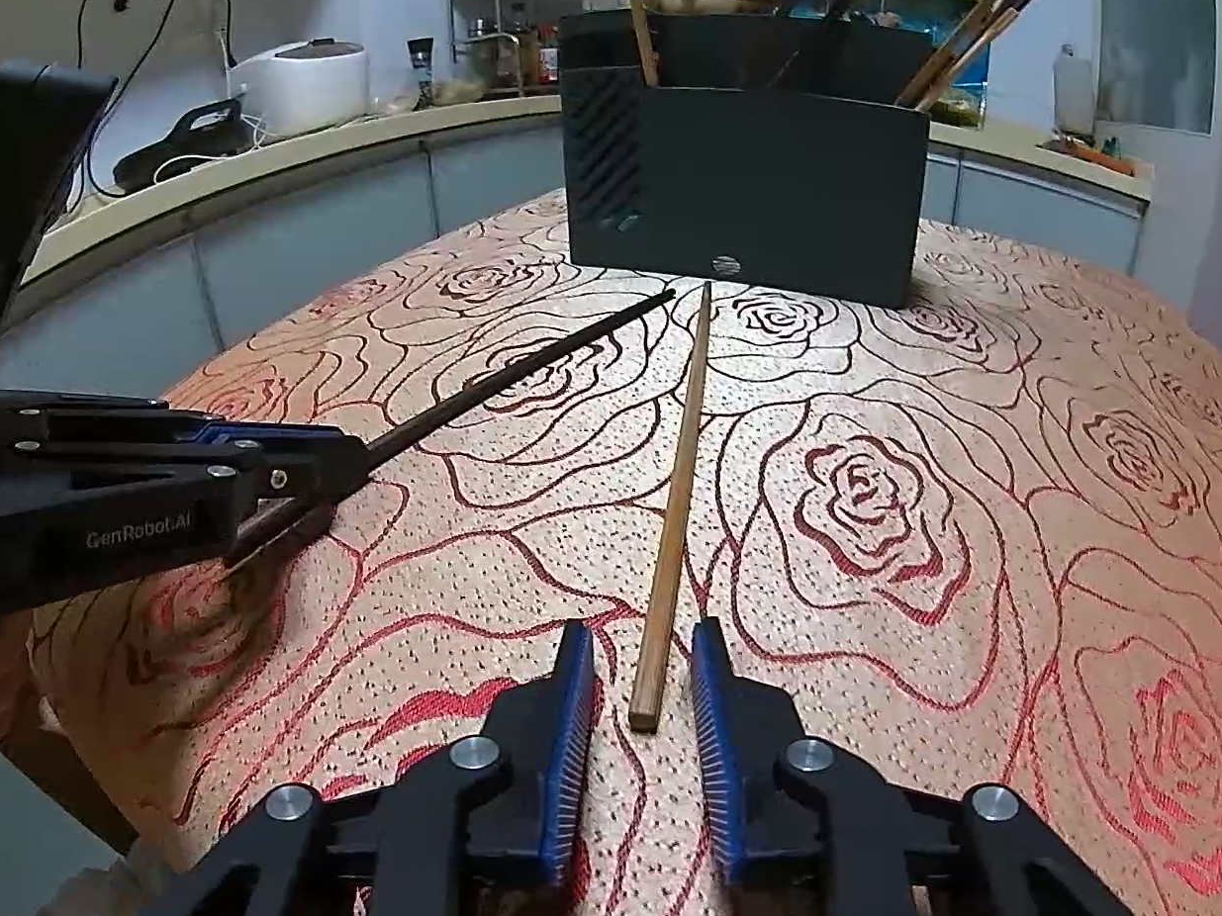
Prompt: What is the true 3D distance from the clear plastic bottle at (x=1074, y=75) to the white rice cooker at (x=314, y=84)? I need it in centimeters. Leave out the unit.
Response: 170.4

